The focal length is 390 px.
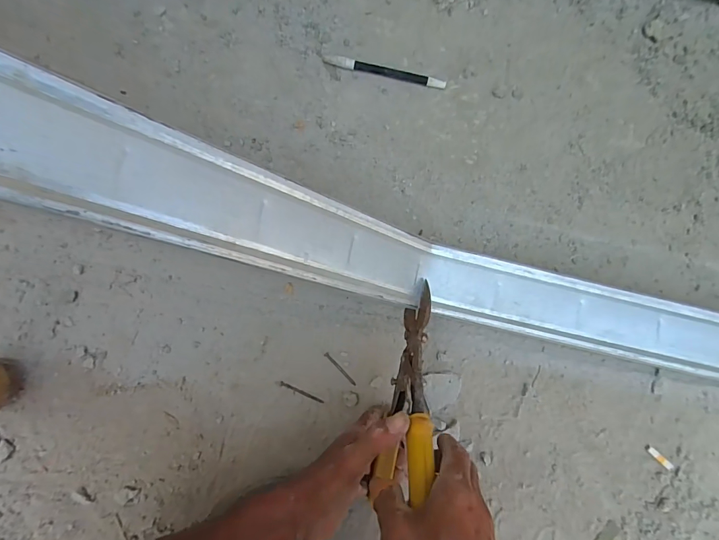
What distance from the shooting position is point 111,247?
426 millimetres

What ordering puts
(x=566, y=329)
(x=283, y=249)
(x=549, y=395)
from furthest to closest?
1. (x=549, y=395)
2. (x=566, y=329)
3. (x=283, y=249)

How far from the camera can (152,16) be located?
1.455 ft

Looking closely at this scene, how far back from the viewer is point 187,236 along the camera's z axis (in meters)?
0.254

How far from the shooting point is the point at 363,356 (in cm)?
44.6

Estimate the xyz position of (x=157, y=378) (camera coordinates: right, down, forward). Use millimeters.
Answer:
(-220, 118, 427)

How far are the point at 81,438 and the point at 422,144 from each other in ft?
1.622

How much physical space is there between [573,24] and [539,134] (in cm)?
14.9

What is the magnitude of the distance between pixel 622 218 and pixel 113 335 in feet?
1.989

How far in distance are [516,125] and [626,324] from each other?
10.15 inches

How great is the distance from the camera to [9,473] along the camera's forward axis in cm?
40.2

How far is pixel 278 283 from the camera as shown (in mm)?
437

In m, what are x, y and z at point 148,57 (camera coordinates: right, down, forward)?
(-0.237, -0.238, 0.439)

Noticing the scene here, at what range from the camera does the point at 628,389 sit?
1.540 feet

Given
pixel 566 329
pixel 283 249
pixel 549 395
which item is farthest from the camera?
pixel 549 395

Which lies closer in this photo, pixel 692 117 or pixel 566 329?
pixel 566 329

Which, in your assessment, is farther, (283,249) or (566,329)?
(566,329)

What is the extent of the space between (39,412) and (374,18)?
22.52 inches

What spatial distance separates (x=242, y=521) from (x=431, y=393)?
0.231 m

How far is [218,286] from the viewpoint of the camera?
43.4 cm

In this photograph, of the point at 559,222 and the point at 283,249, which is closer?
the point at 283,249

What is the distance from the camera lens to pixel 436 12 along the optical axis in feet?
1.537

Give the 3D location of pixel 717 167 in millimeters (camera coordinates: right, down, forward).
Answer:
(456, -131, 499)
